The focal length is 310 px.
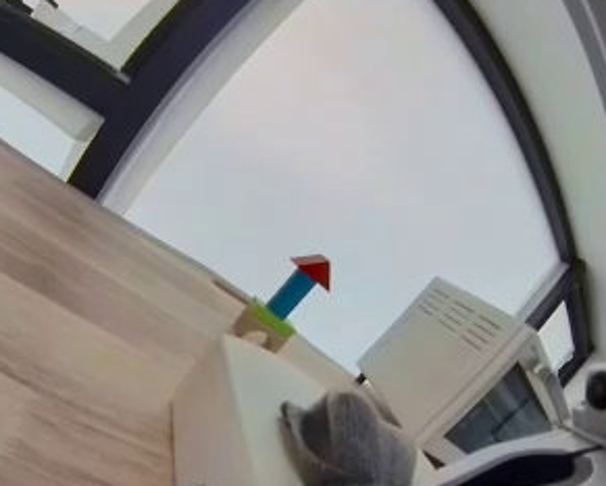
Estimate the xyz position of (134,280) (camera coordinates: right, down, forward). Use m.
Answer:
(-0.163, 0.030, 0.278)

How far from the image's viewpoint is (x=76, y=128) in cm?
62.7

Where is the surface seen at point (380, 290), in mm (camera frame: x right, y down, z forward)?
(260, 153, 1045)

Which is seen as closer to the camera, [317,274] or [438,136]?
[317,274]

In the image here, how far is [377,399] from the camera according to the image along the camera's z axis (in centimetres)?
53.8

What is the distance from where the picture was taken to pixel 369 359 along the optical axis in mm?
604

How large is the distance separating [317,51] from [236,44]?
209mm

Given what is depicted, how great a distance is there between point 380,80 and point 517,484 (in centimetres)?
98.3

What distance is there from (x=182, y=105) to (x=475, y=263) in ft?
3.67

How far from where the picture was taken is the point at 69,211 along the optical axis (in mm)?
306

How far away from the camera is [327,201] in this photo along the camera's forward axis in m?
0.92

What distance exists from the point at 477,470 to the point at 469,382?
0.36 meters

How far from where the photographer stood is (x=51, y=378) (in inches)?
4.40

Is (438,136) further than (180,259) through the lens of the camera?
Yes

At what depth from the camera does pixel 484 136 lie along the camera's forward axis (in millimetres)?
1055

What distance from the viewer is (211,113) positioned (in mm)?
774

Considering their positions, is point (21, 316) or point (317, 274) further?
point (317, 274)
